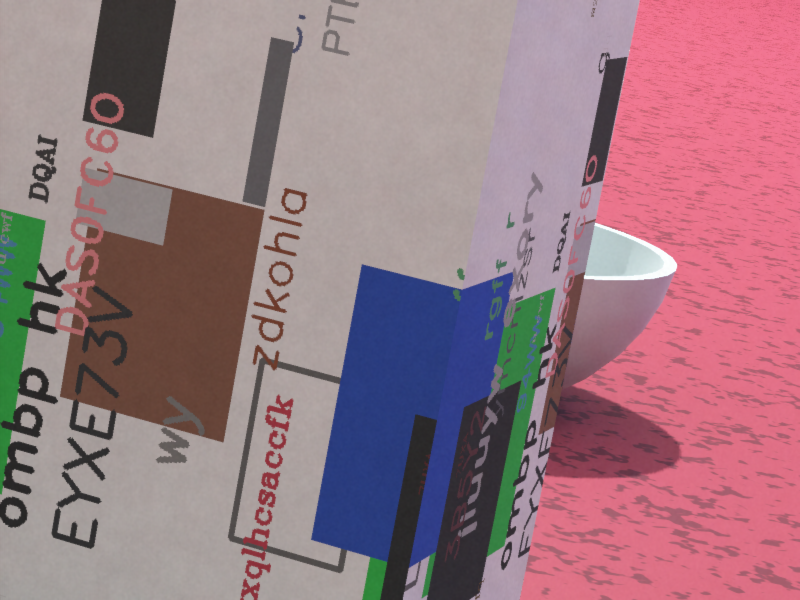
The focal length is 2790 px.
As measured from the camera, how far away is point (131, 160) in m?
0.386

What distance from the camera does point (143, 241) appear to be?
386 mm

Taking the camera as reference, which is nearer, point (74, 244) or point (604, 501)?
point (74, 244)

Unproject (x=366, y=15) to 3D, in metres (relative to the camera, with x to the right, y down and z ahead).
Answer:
(-0.004, -0.038, 0.371)

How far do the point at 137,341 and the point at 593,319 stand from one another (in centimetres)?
24.0

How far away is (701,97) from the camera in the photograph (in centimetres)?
138.1

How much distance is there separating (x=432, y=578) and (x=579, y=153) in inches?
2.62

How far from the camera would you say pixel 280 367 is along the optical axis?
1.251ft

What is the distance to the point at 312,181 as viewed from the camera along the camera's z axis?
376 millimetres

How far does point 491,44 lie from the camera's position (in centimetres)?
36.5

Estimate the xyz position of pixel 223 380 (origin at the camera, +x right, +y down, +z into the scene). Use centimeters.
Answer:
(-2.4, 1.1, 38.5)

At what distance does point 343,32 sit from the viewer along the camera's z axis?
0.372 m

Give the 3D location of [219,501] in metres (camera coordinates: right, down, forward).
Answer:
(-0.025, 0.028, 0.387)

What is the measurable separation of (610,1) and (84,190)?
0.266 ft

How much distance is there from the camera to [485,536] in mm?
410

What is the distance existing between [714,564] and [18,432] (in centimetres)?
18.8

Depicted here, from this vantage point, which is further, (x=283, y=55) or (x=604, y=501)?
(x=604, y=501)

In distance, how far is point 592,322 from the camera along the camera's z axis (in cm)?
61.6

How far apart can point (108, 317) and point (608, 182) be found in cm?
65.2

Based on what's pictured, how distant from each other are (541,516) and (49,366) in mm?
180
